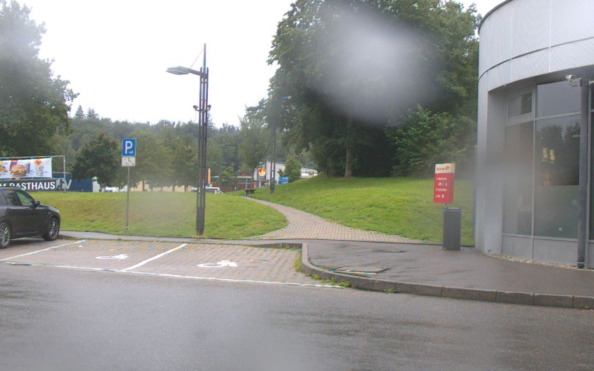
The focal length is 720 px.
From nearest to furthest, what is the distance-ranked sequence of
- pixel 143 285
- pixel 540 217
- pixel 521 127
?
pixel 143 285, pixel 540 217, pixel 521 127

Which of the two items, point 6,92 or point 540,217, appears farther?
point 6,92

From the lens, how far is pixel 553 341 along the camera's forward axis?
7823mm

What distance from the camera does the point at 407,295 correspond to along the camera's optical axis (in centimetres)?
1068

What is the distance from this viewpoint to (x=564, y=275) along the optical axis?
12.3m

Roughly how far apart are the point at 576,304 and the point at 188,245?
12.1 m

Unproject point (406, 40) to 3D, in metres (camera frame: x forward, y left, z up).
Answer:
(41.88, -6.24, 7.97)

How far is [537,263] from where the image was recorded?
14.8m

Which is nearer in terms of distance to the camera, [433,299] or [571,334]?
[571,334]

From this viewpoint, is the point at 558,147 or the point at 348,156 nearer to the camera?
the point at 558,147

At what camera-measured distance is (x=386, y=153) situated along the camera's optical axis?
4811cm

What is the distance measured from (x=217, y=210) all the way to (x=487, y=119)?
12.5 m

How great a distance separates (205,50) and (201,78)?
0.92 meters

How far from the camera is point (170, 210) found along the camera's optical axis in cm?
2778

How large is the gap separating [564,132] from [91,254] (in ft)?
40.9

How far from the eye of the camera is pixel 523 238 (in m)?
16.2

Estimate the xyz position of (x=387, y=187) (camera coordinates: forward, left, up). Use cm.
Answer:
(3542, -440, -12)

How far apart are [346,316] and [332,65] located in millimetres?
34133

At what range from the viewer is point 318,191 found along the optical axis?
40.2 m

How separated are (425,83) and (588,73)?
3520 centimetres

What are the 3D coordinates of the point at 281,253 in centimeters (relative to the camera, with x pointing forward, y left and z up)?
(1776, 37, -159)

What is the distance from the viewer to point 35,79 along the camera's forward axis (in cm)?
5028

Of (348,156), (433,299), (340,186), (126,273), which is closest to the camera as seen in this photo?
(433,299)
